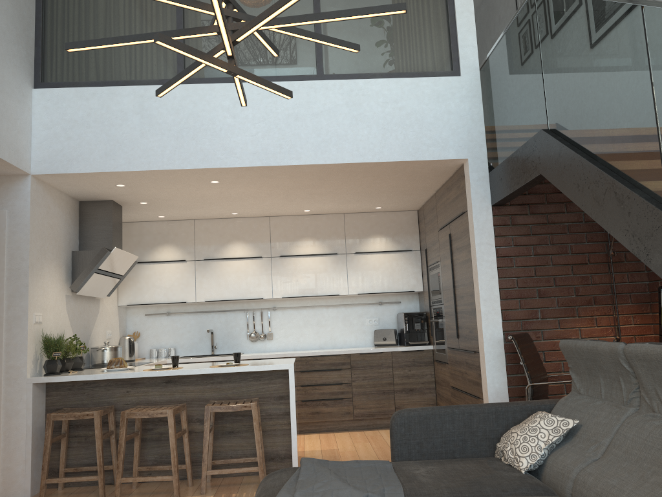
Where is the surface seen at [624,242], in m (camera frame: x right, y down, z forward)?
(1.39, -0.03, 2.72)

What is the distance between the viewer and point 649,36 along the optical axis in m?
2.53

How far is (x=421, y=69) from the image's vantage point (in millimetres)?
4768

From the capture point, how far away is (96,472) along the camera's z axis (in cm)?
440

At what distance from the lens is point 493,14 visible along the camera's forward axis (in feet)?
25.5

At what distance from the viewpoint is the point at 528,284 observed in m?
4.52

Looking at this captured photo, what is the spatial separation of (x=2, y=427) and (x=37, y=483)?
50 cm

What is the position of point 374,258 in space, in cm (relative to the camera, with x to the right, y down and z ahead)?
(50, 12, 659)

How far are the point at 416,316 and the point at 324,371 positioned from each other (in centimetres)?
119

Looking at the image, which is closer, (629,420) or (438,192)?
(629,420)

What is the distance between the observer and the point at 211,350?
669 centimetres

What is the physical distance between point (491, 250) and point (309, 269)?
2.52 meters

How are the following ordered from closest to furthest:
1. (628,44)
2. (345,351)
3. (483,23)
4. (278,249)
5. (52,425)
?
(628,44) → (52,425) → (345,351) → (278,249) → (483,23)

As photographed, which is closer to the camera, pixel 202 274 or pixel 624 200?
pixel 624 200

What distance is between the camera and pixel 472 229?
4.61 meters

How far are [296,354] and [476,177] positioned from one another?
2.76m

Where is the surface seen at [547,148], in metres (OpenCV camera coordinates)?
(1.33, -0.61, 3.51)

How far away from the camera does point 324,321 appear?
6788 millimetres

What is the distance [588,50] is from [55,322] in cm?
438

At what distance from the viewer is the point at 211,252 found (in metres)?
6.52

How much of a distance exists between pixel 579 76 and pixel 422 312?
3648 millimetres

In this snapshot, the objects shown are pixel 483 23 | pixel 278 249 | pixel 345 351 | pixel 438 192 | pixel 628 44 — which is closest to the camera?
pixel 628 44

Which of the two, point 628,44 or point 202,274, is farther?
point 202,274
